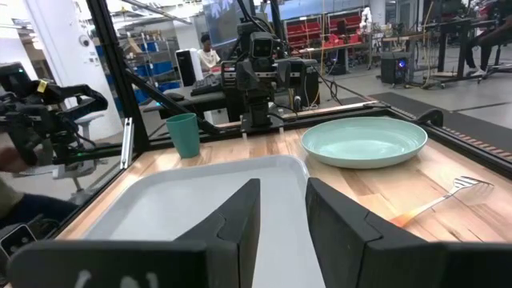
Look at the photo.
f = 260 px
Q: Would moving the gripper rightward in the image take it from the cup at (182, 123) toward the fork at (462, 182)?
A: Yes.
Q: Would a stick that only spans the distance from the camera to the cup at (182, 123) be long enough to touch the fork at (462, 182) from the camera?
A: Yes.
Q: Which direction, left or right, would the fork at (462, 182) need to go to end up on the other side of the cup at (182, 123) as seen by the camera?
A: Left.
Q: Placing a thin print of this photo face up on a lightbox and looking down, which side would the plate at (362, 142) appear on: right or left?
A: Right.
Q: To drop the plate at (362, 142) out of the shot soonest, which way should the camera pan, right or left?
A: Left.
